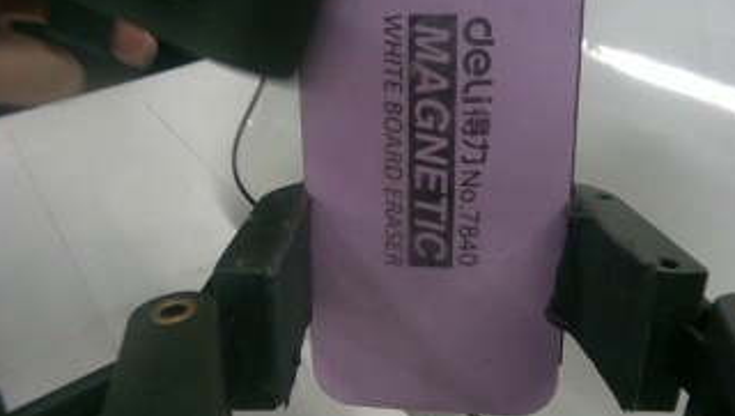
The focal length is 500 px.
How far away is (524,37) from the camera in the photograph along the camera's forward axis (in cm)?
8.3

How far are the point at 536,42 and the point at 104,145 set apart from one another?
14.05 inches

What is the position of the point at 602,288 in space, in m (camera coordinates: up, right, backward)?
(-0.013, 0.039, -0.081)

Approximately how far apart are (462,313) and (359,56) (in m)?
0.053

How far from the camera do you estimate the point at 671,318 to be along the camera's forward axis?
0.224 feet

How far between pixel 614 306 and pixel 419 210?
0.121ft

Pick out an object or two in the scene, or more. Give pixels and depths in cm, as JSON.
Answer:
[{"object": "purple whiteboard eraser", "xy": [437, 148], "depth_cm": 9.1}]

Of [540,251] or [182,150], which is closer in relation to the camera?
[540,251]

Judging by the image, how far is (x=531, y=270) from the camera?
0.308 ft

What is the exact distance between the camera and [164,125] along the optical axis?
386 mm

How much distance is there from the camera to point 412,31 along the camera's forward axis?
8.5 cm

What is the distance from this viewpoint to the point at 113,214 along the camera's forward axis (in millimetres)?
308

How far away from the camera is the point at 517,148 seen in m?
0.088

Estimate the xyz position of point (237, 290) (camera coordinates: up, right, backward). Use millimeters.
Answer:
(-11, -18, -70)

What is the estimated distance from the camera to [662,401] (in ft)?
0.234
